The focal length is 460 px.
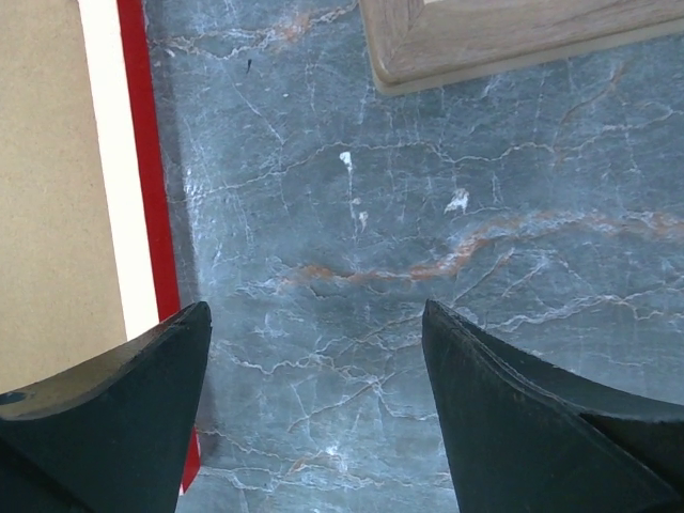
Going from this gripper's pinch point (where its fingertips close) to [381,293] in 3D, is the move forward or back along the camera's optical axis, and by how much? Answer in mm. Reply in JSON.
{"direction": "forward", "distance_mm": 45}

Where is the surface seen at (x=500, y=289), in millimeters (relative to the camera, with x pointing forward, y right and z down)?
(190, 64, 13)

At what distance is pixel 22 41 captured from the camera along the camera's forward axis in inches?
7.51

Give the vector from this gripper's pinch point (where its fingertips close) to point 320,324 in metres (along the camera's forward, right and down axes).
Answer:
(0.049, -0.001, 0.011)

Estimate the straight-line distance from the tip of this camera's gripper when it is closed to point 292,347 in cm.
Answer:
5.7

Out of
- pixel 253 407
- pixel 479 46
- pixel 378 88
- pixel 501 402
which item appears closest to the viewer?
pixel 501 402

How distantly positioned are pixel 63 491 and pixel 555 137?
0.612 ft

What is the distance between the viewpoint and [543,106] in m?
0.18

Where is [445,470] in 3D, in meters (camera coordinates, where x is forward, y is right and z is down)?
(0.203, 0.045, 0.094)

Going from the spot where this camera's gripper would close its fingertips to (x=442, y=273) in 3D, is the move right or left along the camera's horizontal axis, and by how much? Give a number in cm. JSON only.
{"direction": "right", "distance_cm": 5.0}

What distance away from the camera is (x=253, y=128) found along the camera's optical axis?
189mm

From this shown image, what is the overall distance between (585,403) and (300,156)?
14.5cm

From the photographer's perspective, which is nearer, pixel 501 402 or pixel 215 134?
pixel 501 402

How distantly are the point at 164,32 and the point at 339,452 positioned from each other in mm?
195

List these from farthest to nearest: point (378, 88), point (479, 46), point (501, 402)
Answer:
point (378, 88)
point (479, 46)
point (501, 402)

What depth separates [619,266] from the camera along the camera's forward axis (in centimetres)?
18.5

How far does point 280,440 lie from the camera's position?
20.7 centimetres

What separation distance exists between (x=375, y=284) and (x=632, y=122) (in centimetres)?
11.5

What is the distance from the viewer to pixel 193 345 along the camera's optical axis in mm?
127

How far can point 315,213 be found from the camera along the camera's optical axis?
192 millimetres

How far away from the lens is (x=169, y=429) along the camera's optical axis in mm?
106

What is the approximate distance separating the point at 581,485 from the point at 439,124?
146 mm

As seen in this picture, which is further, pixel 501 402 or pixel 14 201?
pixel 14 201

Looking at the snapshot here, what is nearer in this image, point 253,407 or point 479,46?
point 479,46

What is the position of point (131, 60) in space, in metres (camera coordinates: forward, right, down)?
(0.179, -0.084, -0.078)

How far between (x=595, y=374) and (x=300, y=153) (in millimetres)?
150

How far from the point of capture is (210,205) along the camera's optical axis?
19.5 cm
